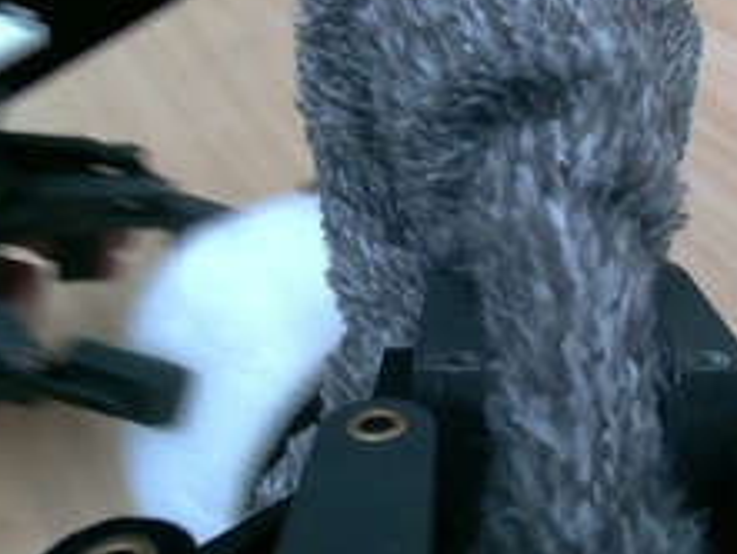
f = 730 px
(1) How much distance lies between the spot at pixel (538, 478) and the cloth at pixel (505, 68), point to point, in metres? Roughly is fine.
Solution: Approximately 0.05 metres.
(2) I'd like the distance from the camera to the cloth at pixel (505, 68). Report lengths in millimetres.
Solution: Close to 85 millimetres.
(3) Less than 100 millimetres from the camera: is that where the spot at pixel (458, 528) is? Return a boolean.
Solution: true
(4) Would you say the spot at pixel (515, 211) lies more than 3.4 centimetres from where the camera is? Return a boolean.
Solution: true
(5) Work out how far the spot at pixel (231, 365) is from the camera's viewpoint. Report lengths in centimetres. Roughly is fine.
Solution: 22 centimetres or so.
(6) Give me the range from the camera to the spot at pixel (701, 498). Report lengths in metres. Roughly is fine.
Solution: 0.07 metres.
